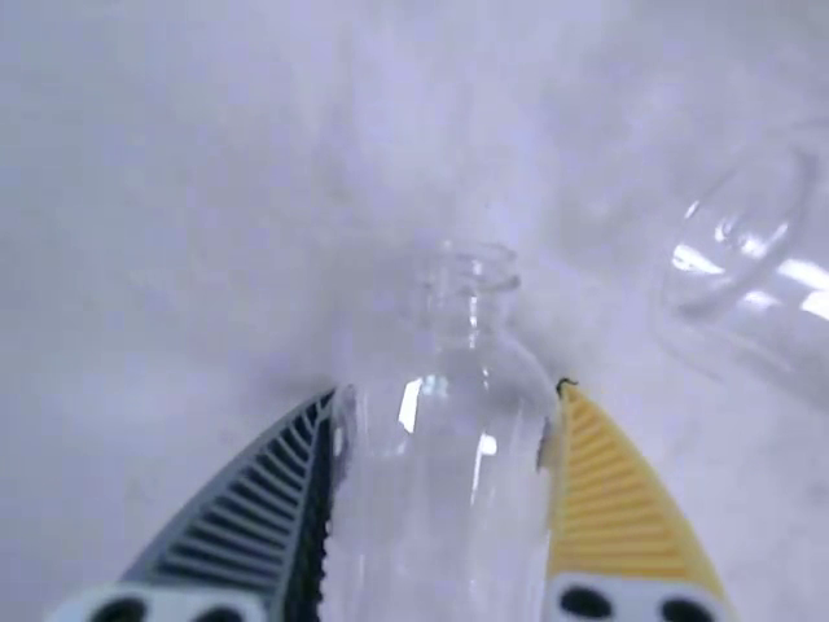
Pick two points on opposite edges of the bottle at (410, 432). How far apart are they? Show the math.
True size ≈ 4.7 cm
Edges: (335, 428), (546, 441)
Size in the image = √((546 − 335)² + (441 − 428)²) = 211 px
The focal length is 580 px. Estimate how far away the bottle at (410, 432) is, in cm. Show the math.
Distance from the camera = focal length × true size / size in the image = 580 × 4.7 / 211 = 12.9 cm
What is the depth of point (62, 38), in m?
0.109
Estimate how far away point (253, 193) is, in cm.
11.7
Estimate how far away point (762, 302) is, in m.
0.121
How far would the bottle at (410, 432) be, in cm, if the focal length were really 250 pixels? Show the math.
Distance from the camera = focal length × true size / size in the image = 250 × 4.7 / 211 = 5.6 cm
